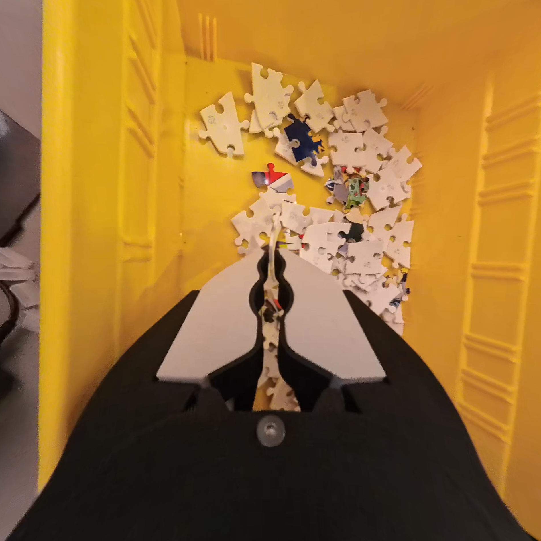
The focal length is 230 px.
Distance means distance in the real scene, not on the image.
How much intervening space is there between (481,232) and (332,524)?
17.7 cm

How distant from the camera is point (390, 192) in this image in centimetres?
18.1

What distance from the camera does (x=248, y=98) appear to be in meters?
0.154

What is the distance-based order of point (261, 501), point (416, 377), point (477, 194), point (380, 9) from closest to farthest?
1. point (261, 501)
2. point (416, 377)
3. point (380, 9)
4. point (477, 194)

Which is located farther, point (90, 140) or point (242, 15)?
point (242, 15)

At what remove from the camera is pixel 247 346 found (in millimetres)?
71

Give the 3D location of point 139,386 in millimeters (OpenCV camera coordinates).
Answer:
(-35, 31, 61)

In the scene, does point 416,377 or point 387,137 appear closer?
point 416,377

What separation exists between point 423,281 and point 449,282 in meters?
0.020

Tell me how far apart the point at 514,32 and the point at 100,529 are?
0.845 ft

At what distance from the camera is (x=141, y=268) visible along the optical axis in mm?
99

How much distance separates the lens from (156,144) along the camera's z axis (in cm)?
10.8

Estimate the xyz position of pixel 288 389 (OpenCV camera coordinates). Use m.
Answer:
(0.014, 0.090, 0.174)

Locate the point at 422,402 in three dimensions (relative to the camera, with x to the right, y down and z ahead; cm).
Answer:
(3.8, 3.3, 5.7)

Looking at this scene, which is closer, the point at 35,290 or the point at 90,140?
the point at 90,140

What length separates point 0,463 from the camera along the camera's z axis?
0.151 metres

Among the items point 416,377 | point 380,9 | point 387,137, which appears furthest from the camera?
point 387,137

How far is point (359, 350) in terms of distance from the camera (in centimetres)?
7.0

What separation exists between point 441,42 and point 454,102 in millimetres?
43

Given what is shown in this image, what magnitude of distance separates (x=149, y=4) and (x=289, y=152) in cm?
9.7

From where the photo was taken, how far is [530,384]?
0.402 feet

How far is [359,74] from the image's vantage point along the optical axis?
161mm

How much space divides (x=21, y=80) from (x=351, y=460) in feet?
0.811
